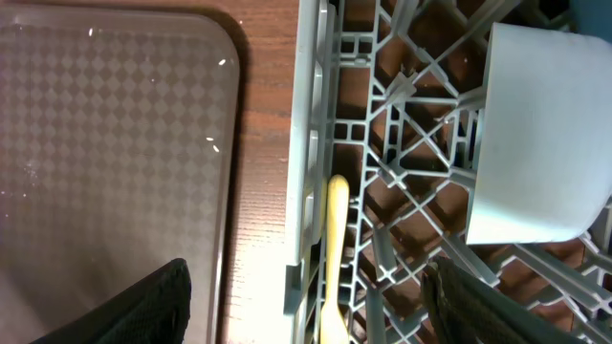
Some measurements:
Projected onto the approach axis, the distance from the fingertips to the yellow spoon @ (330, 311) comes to 11.5 centimeters.
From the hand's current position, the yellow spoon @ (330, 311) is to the right.
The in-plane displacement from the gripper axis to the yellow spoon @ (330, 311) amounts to 2.2 centimeters right and 14.3 centimeters down.
